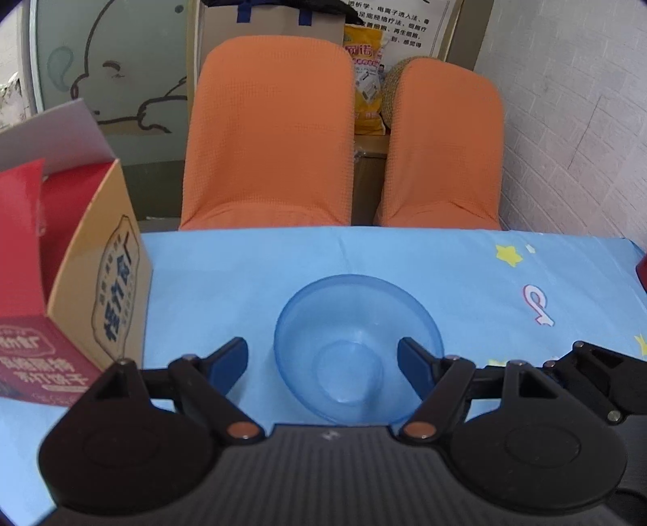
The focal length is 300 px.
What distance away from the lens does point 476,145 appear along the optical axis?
0.692 metres

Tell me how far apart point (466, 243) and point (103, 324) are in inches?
12.85

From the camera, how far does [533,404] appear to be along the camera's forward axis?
0.200 ft

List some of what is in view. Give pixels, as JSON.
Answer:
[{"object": "brick wall", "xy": [586, 121]}, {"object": "clear blue plastic bowl", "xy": [358, 344]}]

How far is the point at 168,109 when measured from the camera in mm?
906

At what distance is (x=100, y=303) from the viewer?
0.119 metres

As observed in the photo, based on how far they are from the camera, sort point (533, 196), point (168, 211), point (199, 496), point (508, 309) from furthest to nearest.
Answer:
1. point (168, 211)
2. point (533, 196)
3. point (508, 309)
4. point (199, 496)

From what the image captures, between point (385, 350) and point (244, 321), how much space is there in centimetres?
10.2

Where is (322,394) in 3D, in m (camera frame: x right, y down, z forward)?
(-0.007, 0.077, 0.175)

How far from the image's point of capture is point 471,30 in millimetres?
791

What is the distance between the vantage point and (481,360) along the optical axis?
21.1 cm

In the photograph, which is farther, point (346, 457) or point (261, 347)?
point (261, 347)

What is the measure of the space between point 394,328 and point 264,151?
0.521 metres

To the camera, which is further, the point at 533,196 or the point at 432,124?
the point at 533,196

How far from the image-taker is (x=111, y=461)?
39 mm

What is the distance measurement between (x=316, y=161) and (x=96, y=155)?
51.4cm

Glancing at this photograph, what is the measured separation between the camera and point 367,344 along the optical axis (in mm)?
208

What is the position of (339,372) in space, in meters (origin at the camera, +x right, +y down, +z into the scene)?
(0.003, 0.068, 0.190)
